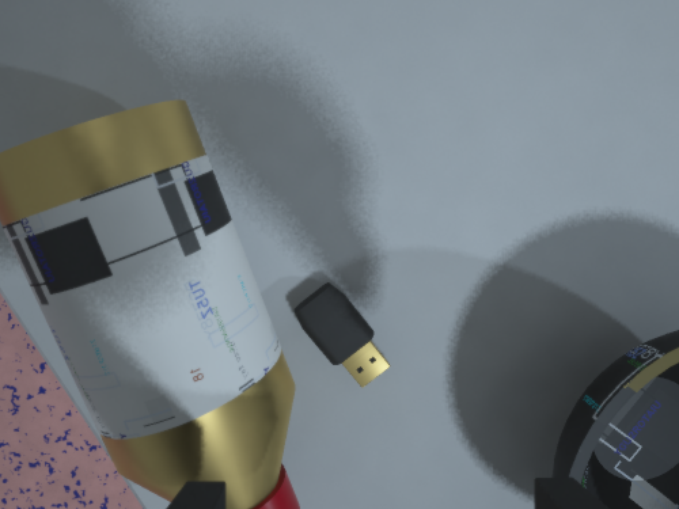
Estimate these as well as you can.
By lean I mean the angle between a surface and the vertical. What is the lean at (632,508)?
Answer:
47 deg
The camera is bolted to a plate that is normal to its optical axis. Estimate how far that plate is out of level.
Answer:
13 deg
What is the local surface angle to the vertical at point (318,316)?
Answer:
86 deg
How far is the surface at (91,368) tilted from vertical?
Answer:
57 deg
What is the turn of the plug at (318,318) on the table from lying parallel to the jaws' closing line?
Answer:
53 deg
